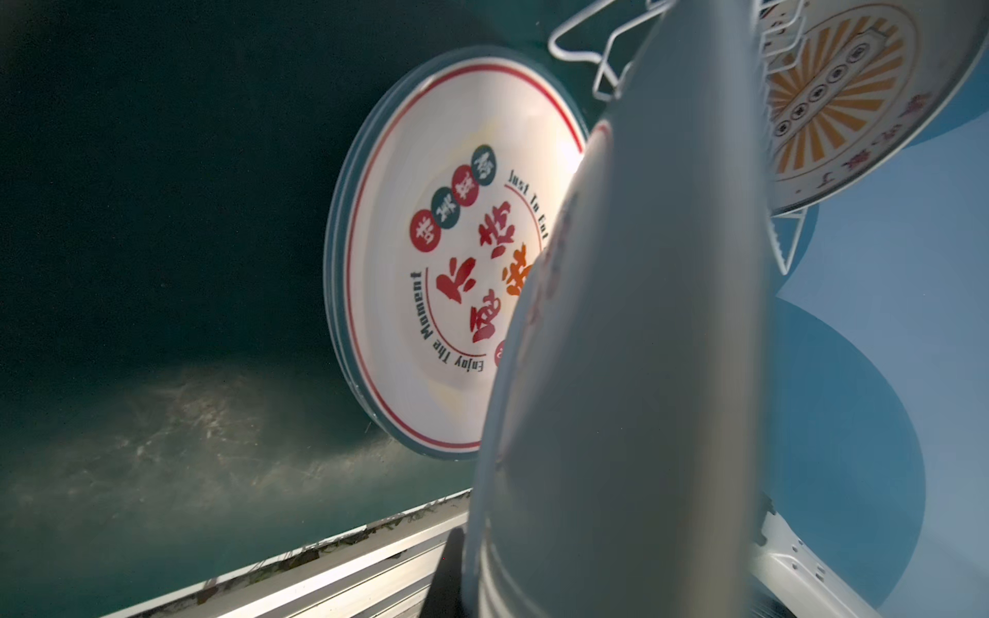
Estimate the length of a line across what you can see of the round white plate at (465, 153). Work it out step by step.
True size ~ 16.4 cm
Edge pixels: (371, 416), (501, 50)
Apparent size = sqrt((501 - 371)**2 + (416 - 50)**2) = 388 px
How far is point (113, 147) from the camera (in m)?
0.10
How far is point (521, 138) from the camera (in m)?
0.19
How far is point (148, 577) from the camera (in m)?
0.14
